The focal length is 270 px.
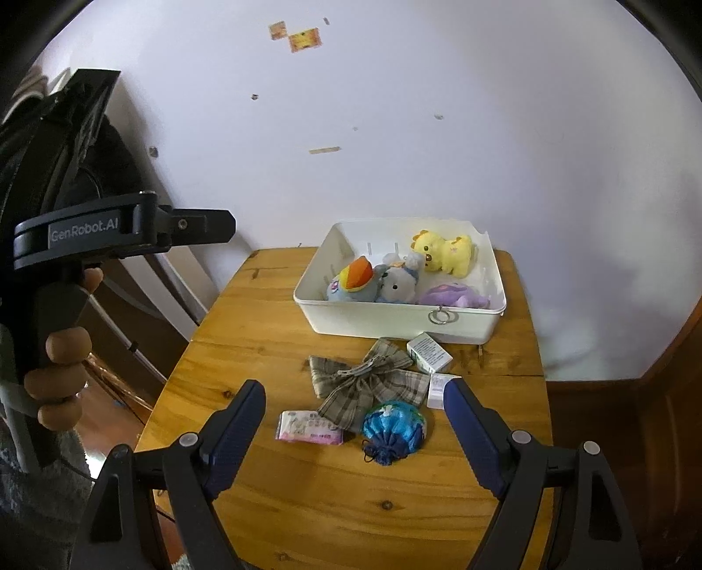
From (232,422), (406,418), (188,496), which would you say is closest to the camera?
(188,496)

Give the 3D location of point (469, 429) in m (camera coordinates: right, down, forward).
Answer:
(0.042, 0.048, 0.084)

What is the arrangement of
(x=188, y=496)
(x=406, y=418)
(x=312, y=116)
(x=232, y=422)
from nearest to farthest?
1. (x=188, y=496)
2. (x=232, y=422)
3. (x=406, y=418)
4. (x=312, y=116)

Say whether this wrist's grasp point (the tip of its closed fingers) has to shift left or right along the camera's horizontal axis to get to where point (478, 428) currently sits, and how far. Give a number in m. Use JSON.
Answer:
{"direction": "right", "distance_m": 0.041}

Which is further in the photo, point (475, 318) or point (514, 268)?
point (514, 268)

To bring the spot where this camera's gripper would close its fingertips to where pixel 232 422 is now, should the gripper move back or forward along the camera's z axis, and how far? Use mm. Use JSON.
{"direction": "back", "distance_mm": 50}

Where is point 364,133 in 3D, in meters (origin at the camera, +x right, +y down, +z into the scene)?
(0.019, -0.318, 0.454)

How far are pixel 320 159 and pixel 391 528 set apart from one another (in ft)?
2.01

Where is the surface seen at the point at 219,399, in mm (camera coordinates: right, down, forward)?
(-214, 160, 367)

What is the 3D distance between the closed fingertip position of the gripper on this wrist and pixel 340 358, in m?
0.28

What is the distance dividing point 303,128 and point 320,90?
0.08 metres

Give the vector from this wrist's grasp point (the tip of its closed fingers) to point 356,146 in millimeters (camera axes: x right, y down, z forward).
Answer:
(1, -335, 345)

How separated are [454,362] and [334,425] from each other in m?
0.20

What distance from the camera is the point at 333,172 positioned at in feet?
1.67

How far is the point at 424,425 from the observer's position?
309 millimetres

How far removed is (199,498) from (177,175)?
68.0 centimetres

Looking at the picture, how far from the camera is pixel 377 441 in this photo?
29.0 centimetres

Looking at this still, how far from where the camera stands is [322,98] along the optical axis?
1.314ft

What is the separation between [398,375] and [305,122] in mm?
473

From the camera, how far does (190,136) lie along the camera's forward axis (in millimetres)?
421

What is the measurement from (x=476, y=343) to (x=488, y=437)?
35.2 cm

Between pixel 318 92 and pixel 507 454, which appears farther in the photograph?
pixel 318 92

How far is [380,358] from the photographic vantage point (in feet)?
1.23

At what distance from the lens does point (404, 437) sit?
28.7cm

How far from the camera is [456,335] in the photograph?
0.38 meters

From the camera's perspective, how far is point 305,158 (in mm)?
485

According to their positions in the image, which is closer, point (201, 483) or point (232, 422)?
point (201, 483)
